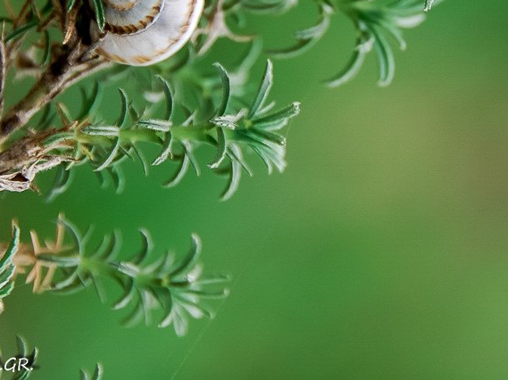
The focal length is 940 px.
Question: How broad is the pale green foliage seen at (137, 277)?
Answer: 1.1 cm

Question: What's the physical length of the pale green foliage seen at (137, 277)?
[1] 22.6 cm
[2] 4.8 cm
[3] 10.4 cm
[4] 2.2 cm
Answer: [4] 2.2 cm

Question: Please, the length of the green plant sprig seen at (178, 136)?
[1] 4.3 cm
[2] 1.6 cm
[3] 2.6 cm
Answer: [3] 2.6 cm

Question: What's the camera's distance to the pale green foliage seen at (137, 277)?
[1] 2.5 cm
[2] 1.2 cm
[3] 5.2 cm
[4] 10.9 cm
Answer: [4] 10.9 cm

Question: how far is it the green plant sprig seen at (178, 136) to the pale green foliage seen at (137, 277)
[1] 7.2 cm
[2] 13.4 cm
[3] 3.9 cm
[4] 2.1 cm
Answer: [4] 2.1 cm

